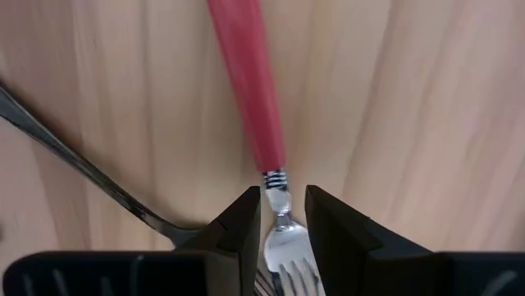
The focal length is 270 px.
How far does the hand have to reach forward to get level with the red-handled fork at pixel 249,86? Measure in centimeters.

0.8 centimeters

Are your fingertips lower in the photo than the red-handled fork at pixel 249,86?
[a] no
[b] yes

[b]

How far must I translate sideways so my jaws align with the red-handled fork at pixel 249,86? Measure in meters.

0.015 meters left

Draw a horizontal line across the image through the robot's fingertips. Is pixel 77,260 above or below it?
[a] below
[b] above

[a]

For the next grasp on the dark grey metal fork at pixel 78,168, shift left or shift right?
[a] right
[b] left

[b]

